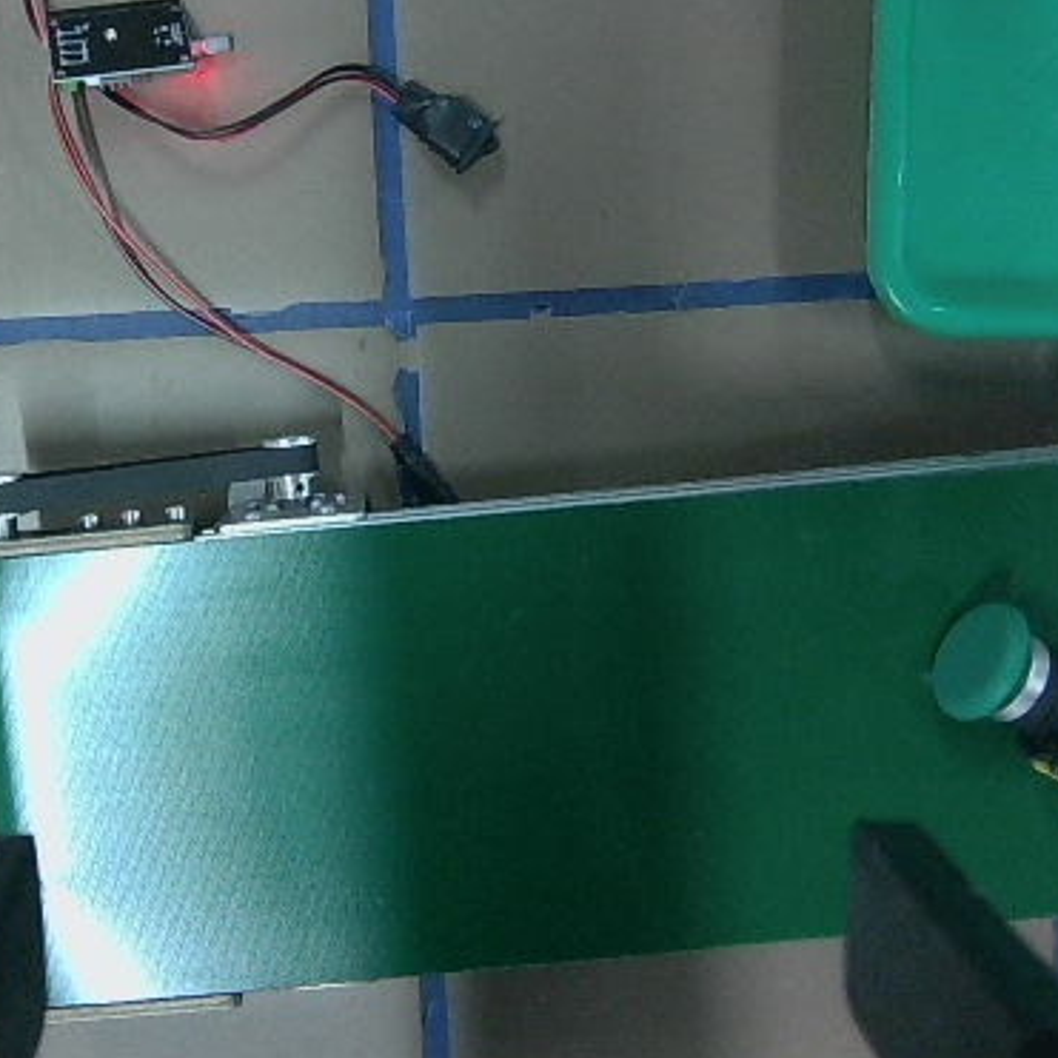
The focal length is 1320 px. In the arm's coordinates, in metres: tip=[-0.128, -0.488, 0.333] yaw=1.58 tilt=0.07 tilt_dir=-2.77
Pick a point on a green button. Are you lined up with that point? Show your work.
Green button: pixel (985, 657)
Going straight down, the gripper lands at: (389, 528)
Error right in the image ~ 0.188 m
Error up in the image ~ -0.041 m
Image right, in the arm's axes = (cos(yaw), sin(yaw)) = (cos(1.58), sin(1.58)) = (-0.009, 1.000)
Image up, in the arm's axes = (-sin(yaw), cos(yaw)) = (-1.000, -0.009)
Move = error right * image right + error up * image up = 0.188 * (-0.009, 1.000) + (-0.041) * (-1.000, -0.009) = (0.039, 0.188) m
New position = tip + move = (-0.128, -0.488) + (0.039, 0.188) = (-0.089, -0.300) m
Distance to move = sqrt(0.039**2 + 0.188**2) = 0.192 m
Lined up (within 0.02 m)? 0.192 >= 0.02, so no
